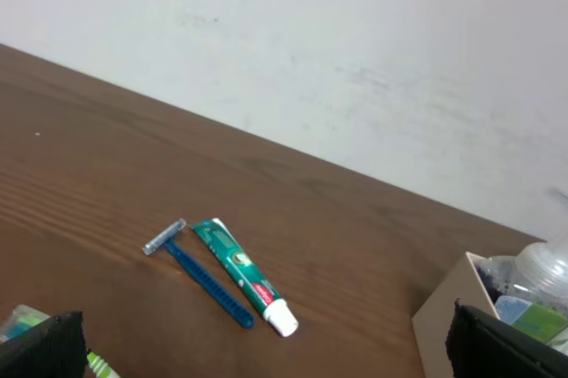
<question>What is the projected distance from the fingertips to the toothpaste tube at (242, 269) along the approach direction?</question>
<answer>7.8 in</answer>
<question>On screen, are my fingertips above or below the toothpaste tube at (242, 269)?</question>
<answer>below</answer>
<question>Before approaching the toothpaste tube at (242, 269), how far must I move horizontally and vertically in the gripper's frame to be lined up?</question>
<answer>0.6 in to the left, then 5.2 in down</answer>
